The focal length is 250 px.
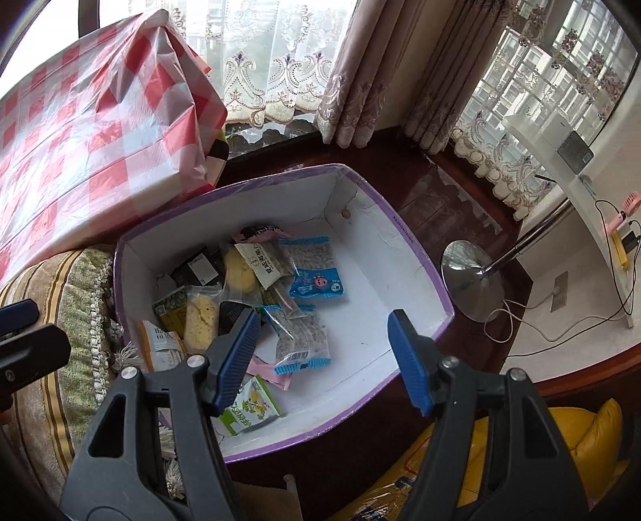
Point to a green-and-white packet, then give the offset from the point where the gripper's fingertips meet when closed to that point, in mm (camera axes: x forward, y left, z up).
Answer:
[250, 405], offset (97, 82, -137)

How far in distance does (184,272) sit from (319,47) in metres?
1.102

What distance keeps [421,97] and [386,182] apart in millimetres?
584

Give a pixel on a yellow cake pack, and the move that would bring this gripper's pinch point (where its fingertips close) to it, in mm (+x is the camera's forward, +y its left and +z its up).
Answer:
(202, 317), offset (119, 138, -40)

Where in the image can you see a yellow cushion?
[593, 441]

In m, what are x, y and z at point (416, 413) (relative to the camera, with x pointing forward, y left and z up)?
(0.671, -0.317, -0.565)

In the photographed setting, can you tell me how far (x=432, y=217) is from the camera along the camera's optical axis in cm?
129.8

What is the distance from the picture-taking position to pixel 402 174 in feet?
4.636

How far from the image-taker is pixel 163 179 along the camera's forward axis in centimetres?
21.2

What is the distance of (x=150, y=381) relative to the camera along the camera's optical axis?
0.206 feet

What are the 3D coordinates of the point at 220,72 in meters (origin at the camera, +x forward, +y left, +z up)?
(0.707, 0.396, 0.677)

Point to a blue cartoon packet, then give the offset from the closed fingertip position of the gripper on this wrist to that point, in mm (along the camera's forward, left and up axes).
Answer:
(319, 285), offset (195, 7, -10)

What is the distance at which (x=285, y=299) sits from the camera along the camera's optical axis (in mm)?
297

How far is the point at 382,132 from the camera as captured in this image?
1.417 m

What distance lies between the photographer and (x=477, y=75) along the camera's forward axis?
0.865m

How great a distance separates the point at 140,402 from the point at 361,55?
3.544 ft

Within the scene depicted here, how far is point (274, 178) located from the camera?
284 millimetres

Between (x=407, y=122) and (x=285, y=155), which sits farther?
(x=407, y=122)

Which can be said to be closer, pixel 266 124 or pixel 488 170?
pixel 266 124

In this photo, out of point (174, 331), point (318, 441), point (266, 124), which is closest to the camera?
point (174, 331)

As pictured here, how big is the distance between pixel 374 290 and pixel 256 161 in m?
0.951
